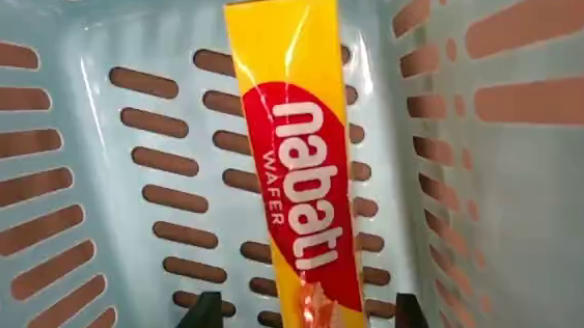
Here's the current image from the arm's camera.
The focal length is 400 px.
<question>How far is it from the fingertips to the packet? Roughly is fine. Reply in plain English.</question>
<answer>Distance from the claw tips to the packet is estimated at 100mm.</answer>
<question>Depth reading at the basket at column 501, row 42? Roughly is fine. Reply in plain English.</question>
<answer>Looking through the camera, the basket is about 106mm away.</answer>
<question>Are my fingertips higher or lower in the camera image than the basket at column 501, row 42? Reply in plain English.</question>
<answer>The fingertips are lower in the camera image.</answer>
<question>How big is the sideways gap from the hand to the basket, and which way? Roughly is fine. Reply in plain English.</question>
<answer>The TCP must translate sideways to align with the basket, by 54mm right.</answer>
